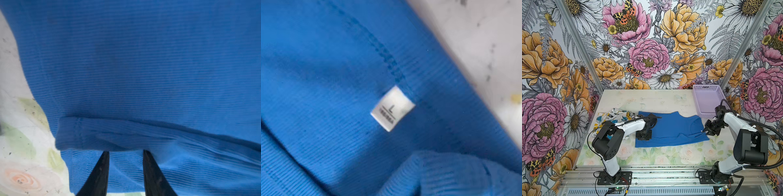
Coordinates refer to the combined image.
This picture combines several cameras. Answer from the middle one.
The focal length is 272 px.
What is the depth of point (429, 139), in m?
0.12
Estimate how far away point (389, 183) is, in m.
0.12
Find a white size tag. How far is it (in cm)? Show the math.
Location: (393, 107)
Opposite edges: (378, 123), (405, 95)
Size in the image = √((405 - 378)² + (123 - 95)²) = 39 px
True size ≈ 1.6 cm
Depth = focal length · true size / size in the image = 272 · 1.6 / 39 = 11.2 cm
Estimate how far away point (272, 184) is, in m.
0.17
